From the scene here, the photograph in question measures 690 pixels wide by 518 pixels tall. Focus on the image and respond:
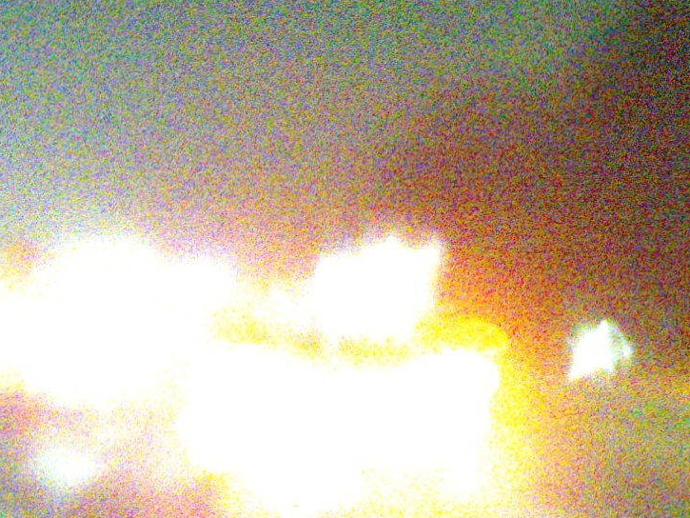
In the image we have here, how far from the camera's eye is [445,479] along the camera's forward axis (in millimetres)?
21056

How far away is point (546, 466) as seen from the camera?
69.3ft

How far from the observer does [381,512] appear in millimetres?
20908

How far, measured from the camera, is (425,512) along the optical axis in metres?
21.0

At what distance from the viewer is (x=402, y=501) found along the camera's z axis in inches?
825

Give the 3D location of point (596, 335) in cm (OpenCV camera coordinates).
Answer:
(388, 118, 5043)

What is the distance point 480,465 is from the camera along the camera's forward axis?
2112 centimetres

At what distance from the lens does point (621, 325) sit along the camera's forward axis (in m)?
50.3

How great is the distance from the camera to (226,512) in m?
21.0

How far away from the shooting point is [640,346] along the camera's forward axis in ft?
165
